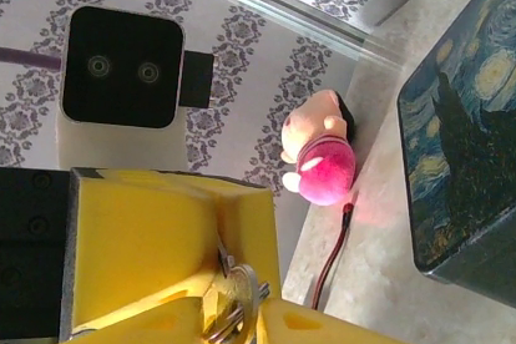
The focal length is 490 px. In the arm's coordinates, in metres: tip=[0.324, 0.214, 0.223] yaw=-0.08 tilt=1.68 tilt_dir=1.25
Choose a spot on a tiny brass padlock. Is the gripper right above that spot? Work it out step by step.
Tiny brass padlock: pixel (233, 291)
Spot straight below the gripper: (231, 321)
Gap right in the image ≈ 0.004 m
Gap up in the image ≈ 0.004 m
Image right, in the arm's axes = (cos(yaw), sin(yaw)) = (cos(-0.08), sin(-0.08)) = (0.997, -0.080)
Image up, in the arm's axes = (-sin(yaw), cos(yaw)) = (0.080, 0.997)
Move = gap right × image right + gap up × image up = 0.004 × (0.997, -0.080) + 0.004 × (0.080, 0.997) = (0.004, 0.004) m
Target = tip + move = (0.324, 0.214) + (0.004, 0.004) = (0.328, 0.218) m
Length of the move = √(0.004² + 0.004²) = 0.006 m
Lined up (within 0.02 m)? 0.006 < 0.02, so yes
